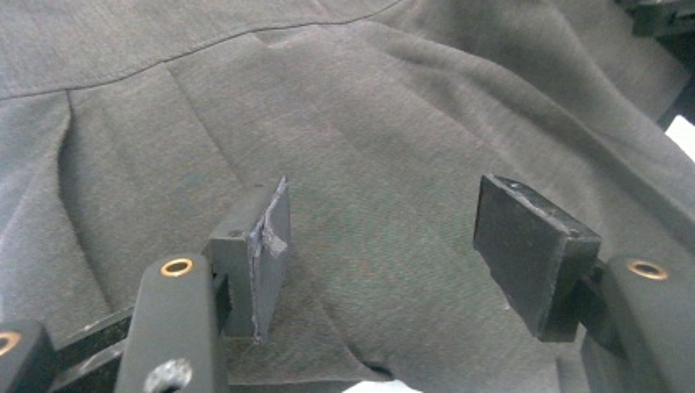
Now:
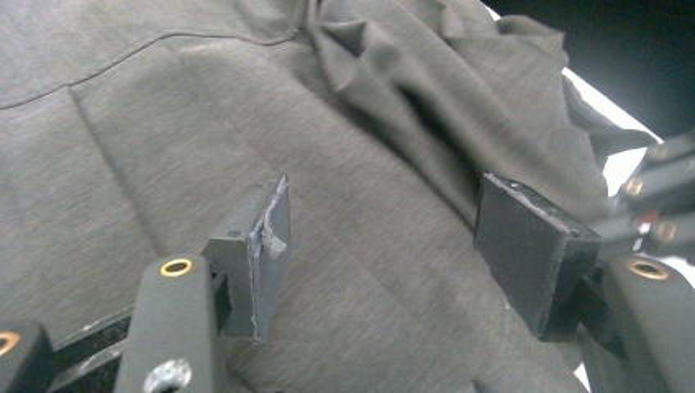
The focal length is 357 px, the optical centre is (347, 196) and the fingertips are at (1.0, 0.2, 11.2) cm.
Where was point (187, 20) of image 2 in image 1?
[271, 12]
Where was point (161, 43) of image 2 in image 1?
[251, 34]
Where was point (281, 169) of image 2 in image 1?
[364, 152]
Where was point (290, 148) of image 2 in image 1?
[373, 133]
